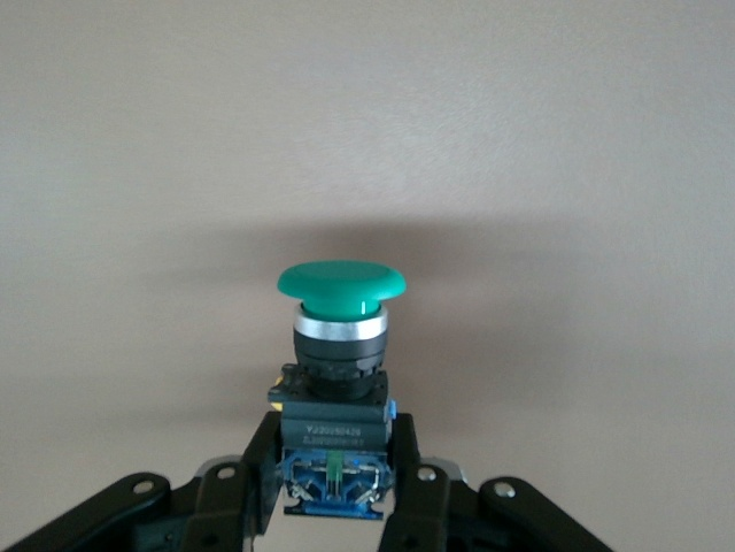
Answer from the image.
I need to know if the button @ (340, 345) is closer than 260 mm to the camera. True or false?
True
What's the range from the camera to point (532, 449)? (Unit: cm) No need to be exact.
23 cm
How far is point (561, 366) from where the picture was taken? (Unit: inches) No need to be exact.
9 in
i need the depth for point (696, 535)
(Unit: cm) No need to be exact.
24 cm
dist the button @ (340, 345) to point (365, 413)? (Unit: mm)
22 mm
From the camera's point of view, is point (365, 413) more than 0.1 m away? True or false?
True
